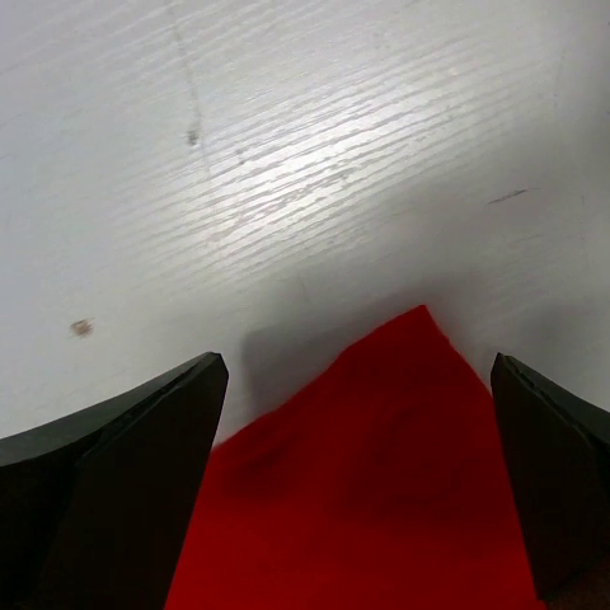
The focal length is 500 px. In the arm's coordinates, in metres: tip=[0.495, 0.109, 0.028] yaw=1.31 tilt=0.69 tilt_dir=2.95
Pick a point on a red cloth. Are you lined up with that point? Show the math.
Red cloth: pixel (362, 496)
Spot straight below the gripper: (361, 356)
Error right in the image ≈ 0.000 m
Error up in the image ≈ -0.051 m
Image right, in the arm's axes = (cos(yaw), sin(yaw)) = (cos(1.31), sin(1.31)) = (0.258, 0.966)
Image up, in the arm's axes = (-sin(yaw), cos(yaw)) = (-0.966, 0.258)
Move = error right × image right + error up × image up = 0.000 × (0.258, 0.966) + (-0.051) × (-0.966, 0.258) = (0.049, -0.013) m
New position = tip + move = (0.495, 0.109) + (0.049, -0.013) = (0.544, 0.096) m
Distance to move = √(0.049² + (-0.013)²) = 0.051 m
Lined up (within 0.02 m)? 0.051 ≥ 0.02, so no
